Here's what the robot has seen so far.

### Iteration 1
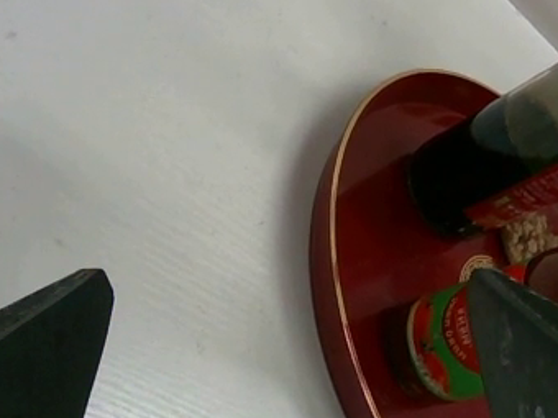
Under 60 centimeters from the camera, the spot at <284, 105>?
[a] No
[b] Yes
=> b
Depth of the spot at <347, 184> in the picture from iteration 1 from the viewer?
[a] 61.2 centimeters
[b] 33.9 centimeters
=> b

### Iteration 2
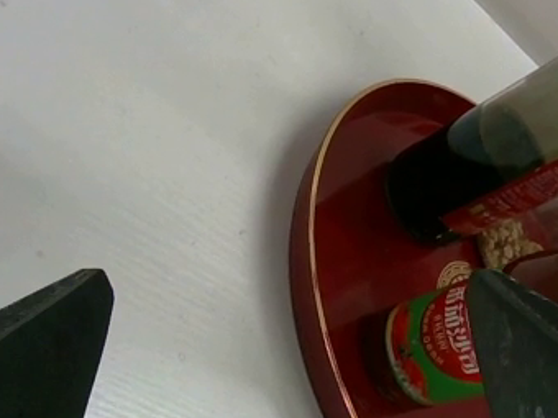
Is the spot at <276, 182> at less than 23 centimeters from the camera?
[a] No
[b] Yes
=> a
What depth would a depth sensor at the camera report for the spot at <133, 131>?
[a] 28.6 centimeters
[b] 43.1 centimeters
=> a
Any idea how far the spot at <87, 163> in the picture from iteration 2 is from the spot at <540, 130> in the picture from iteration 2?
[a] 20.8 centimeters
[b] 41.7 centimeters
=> a
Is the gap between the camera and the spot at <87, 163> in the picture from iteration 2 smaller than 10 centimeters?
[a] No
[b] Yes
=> a
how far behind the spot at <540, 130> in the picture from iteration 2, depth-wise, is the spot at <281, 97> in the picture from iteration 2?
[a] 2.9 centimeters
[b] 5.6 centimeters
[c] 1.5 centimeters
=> b
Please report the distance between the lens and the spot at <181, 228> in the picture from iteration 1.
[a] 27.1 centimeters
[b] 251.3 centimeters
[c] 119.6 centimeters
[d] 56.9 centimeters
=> a
